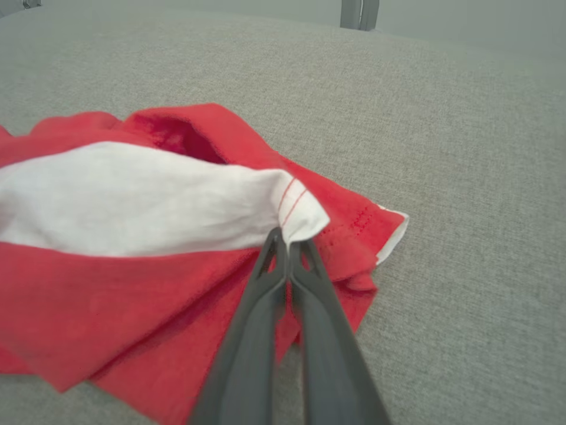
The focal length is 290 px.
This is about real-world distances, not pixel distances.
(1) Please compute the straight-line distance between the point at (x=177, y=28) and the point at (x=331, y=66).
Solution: 7.4 inches
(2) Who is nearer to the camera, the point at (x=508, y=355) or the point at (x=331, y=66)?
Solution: The point at (x=508, y=355)
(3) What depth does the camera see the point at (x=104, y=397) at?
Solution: 4.4 inches
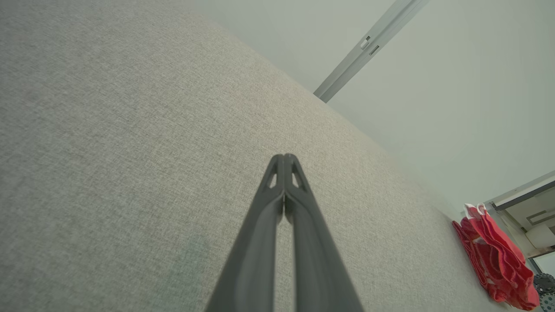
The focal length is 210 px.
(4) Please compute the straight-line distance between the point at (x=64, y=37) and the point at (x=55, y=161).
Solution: 4.6 inches
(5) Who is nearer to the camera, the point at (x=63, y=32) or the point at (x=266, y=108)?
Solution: The point at (x=63, y=32)
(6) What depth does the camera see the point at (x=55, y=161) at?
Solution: 4.6 inches
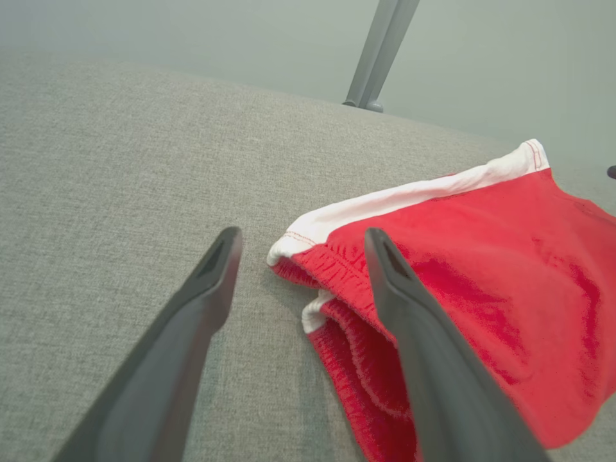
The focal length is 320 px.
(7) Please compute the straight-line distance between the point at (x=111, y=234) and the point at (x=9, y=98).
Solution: 6.2 inches
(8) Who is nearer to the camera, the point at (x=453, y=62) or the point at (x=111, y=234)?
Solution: The point at (x=111, y=234)
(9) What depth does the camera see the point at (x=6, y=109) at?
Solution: 7.9 inches
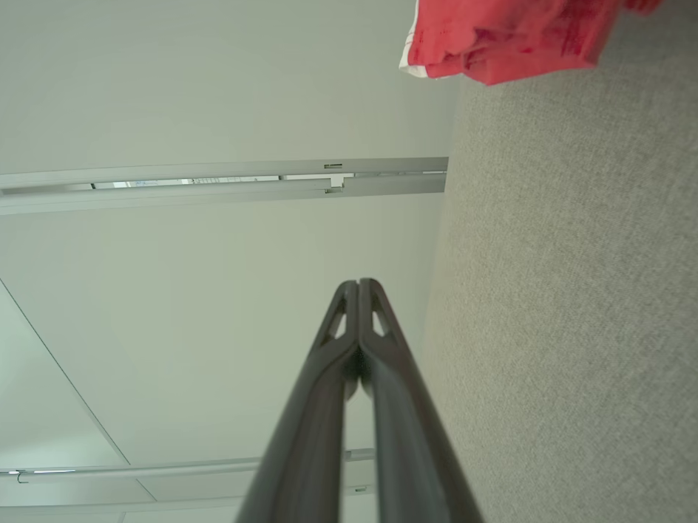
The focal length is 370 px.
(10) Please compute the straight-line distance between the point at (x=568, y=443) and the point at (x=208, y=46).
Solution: 25.8 inches
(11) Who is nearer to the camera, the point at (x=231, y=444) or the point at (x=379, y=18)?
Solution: The point at (x=379, y=18)
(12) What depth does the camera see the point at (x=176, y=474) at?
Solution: 44.4 inches
